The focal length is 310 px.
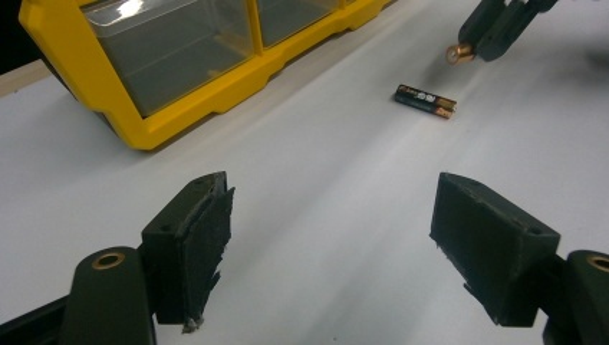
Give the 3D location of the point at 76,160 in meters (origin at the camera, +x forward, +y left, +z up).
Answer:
(0.245, 0.181, 0.010)

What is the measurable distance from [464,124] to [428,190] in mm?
80

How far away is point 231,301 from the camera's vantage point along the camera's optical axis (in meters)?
0.174

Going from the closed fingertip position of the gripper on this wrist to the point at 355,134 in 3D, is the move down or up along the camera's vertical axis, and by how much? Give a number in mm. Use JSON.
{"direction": "up", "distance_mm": 38}

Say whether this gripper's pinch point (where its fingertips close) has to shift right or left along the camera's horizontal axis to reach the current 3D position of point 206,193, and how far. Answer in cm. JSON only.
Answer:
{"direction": "left", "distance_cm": 3.6}

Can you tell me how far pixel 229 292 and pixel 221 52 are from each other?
18.4cm

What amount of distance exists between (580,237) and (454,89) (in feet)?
0.501

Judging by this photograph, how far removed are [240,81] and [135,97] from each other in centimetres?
8.6

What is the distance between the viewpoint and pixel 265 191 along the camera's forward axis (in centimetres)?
22.0

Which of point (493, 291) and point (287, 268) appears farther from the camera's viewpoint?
point (287, 268)

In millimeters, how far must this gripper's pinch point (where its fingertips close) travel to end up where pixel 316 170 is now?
117

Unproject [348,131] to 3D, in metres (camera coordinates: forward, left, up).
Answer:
(0.254, -0.035, 0.034)

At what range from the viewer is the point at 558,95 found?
0.274m

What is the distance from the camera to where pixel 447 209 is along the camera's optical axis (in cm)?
9.2

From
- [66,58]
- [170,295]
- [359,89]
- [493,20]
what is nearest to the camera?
[170,295]

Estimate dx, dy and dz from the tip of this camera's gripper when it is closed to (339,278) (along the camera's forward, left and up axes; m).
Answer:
(0.066, -0.011, -0.053)

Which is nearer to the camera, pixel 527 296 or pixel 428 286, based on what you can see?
pixel 527 296

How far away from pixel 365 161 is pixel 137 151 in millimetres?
180

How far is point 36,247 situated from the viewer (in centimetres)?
19.9

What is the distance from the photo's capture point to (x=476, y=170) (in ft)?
0.738

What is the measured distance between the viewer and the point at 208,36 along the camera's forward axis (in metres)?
0.235

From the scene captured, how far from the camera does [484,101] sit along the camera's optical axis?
272 millimetres

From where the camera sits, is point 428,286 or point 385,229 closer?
point 428,286

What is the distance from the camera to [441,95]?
0.278 meters

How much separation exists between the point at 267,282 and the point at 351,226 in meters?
0.062

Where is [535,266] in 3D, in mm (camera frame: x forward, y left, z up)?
(67, -50, -20)

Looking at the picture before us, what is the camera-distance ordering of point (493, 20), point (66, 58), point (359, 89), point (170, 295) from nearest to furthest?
point (170, 295)
point (66, 58)
point (493, 20)
point (359, 89)
